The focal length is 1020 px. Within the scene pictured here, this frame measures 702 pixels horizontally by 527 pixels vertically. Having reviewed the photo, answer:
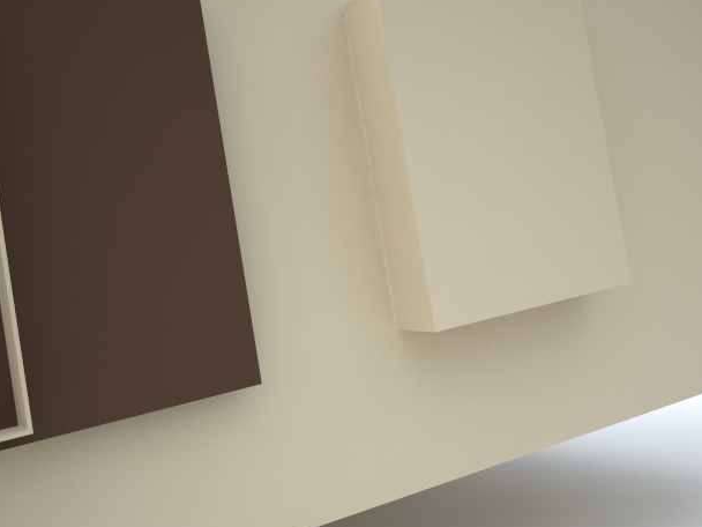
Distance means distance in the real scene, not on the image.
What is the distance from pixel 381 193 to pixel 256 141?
0.56 meters

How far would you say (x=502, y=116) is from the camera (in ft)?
13.7

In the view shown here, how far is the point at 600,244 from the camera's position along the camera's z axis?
4.41m

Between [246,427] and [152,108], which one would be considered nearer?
[152,108]

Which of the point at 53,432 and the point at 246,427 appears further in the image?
the point at 246,427

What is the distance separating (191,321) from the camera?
364 cm

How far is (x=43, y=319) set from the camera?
338cm

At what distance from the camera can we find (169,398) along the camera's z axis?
3.59 meters

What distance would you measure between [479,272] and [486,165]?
0.43 m

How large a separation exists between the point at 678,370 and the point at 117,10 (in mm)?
3133

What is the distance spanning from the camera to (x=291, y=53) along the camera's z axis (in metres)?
4.01

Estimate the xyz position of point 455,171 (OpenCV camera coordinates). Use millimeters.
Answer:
(415, -365, 4044)

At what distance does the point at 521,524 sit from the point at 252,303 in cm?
271

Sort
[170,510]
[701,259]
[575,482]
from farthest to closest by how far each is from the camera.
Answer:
[575,482], [701,259], [170,510]

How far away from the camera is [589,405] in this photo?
4701 millimetres

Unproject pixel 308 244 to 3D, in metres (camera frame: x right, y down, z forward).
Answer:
(-0.17, -0.08, 4.02)

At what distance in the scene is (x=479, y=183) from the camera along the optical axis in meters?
4.10

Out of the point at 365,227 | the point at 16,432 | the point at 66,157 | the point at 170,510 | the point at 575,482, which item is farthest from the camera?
the point at 575,482

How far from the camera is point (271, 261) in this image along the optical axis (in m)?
3.94

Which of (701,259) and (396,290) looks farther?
(701,259)

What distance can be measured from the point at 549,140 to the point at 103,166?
6.16 ft

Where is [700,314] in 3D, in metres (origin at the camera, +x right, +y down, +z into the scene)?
(1.72, 0.25, 5.09)

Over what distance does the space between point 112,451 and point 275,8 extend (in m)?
1.77
